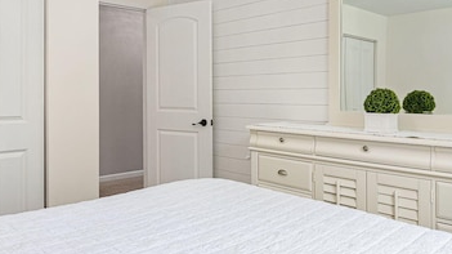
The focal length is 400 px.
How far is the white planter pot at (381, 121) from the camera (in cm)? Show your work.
Endpoints: (364, 122), (398, 124)
True span: about 21.5 cm
Span in pixels = sqrt((398 - 364)^2 + (124 - 122)^2) = 34 px
Depth = focal length * true span / span in pixels = 400 * 21.5 / 34 = 252.9 cm
